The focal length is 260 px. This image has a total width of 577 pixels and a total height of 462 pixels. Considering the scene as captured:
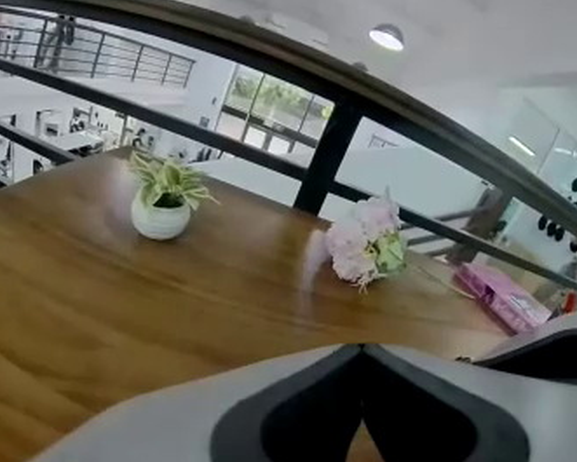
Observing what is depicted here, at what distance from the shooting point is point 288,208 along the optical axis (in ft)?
1.631

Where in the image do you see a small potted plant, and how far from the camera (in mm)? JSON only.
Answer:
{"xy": [161, 208], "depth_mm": 261}

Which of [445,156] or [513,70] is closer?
[445,156]

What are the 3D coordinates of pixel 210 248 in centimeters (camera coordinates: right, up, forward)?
(-9.0, -2.0, 30.8)

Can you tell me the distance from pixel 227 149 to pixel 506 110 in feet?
11.803

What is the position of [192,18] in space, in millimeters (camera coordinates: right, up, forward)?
(-202, 390, 413)

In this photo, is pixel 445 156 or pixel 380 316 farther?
pixel 445 156

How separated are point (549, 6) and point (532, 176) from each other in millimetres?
2971

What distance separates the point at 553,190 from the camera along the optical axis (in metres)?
0.471

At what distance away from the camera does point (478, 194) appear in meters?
1.982

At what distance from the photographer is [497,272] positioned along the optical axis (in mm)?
473

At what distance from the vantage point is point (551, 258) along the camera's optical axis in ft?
7.538

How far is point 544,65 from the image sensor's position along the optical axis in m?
1.364

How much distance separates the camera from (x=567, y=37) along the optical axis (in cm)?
109.2

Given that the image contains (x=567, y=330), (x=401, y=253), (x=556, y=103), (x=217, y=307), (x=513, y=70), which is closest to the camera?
(x=567, y=330)

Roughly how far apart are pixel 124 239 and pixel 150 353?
0.137 metres

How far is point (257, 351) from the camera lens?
208mm

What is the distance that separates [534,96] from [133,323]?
4117mm
